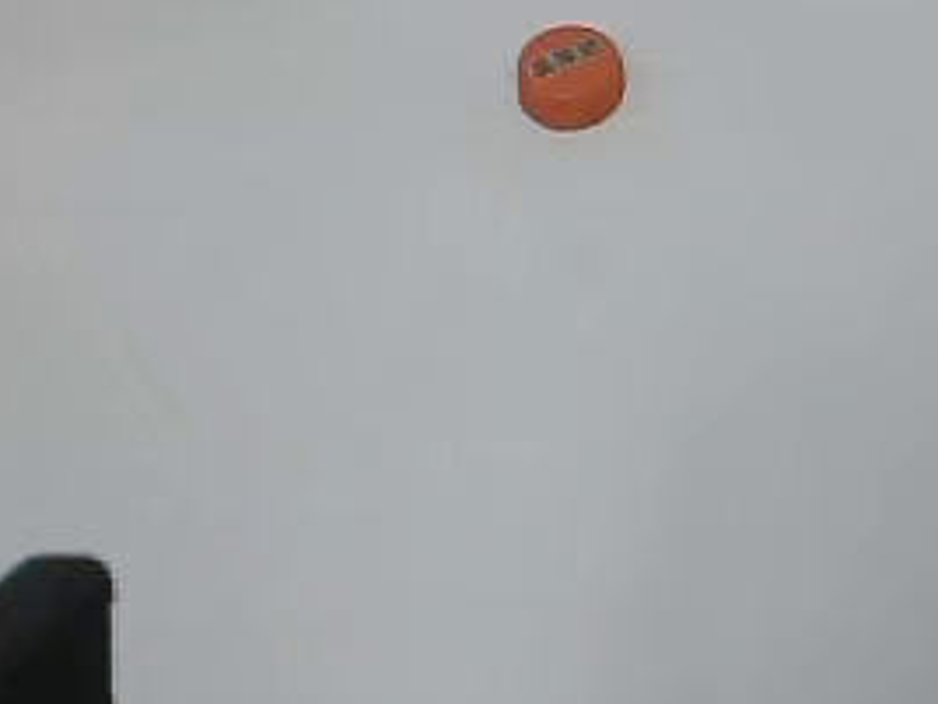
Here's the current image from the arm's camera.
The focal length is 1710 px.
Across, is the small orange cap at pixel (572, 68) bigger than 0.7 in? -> Yes.
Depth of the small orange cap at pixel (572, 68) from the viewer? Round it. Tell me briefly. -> Depth: 18 in.
